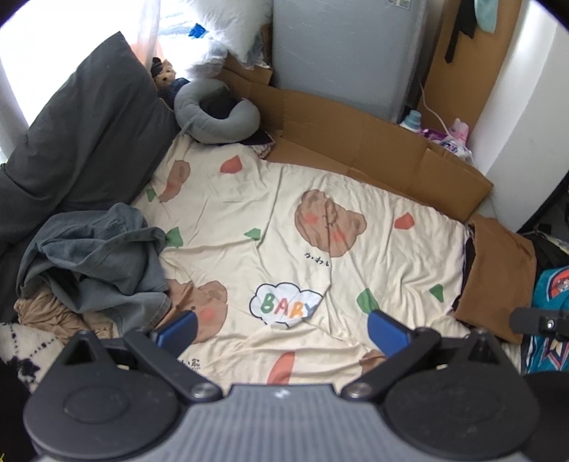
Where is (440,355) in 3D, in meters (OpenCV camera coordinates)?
(0.061, 0.041, 0.082)

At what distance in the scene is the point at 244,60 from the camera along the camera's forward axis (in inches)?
26.70

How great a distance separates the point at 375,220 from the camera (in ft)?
2.392

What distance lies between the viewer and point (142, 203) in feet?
2.390

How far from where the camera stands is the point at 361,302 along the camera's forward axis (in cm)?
60.2

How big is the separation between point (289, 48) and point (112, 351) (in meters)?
0.911

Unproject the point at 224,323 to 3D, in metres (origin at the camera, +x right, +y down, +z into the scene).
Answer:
(-0.128, 0.166, 0.566)

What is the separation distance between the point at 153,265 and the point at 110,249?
13.5 cm

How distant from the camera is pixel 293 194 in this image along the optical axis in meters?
0.767

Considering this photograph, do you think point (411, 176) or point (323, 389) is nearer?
point (323, 389)

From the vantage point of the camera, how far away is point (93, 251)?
18.97 inches

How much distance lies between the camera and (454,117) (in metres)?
0.749

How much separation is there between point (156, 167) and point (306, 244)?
1.751 feet

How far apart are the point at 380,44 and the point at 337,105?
252 millimetres

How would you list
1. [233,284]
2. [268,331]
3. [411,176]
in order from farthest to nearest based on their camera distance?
[411,176], [233,284], [268,331]

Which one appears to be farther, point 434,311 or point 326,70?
point 326,70

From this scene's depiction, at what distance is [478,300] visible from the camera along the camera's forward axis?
51.7cm

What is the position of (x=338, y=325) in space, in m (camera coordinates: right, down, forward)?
(0.130, 0.171, 0.570)

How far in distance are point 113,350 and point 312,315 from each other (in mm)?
531

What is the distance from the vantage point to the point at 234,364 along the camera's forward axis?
52.3 centimetres

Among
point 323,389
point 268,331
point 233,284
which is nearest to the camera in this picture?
point 323,389

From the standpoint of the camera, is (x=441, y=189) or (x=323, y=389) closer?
(x=323, y=389)

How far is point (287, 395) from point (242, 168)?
786mm
